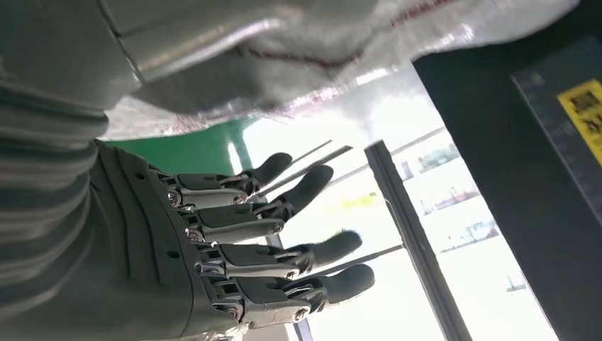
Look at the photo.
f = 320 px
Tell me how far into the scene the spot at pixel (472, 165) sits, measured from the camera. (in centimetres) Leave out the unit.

28.4

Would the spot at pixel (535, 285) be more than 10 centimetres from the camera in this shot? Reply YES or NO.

YES

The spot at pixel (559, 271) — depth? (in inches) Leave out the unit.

9.9

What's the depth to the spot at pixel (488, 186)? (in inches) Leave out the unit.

10.9

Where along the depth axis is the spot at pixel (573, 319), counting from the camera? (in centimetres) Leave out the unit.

24.9

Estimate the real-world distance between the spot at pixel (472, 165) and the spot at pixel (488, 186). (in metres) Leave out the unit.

0.022

